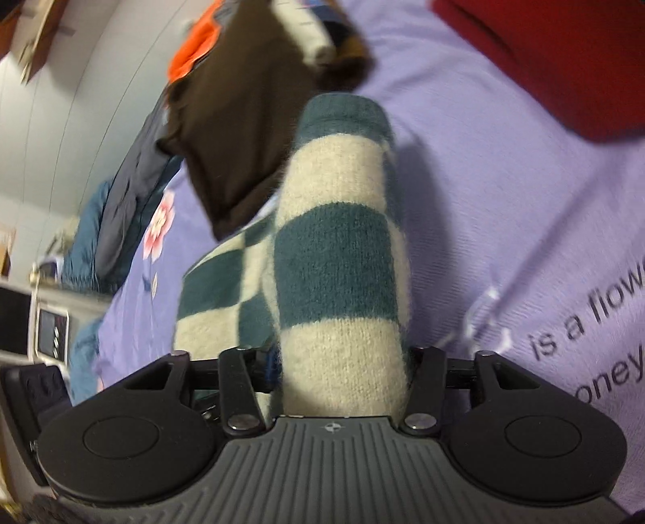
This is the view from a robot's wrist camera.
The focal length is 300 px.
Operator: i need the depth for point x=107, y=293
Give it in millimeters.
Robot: The camera is 1192 millimeters from point x=107, y=293.
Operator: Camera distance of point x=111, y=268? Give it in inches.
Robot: 48.7 inches.
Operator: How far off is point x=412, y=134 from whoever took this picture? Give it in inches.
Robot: It's about 7.2 inches away.
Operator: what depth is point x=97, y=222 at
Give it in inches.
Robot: Around 57.8 inches.
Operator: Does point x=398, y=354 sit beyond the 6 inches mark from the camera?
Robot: No.
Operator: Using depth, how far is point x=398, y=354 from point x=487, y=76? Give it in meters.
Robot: Somewhere around 0.175 meters.
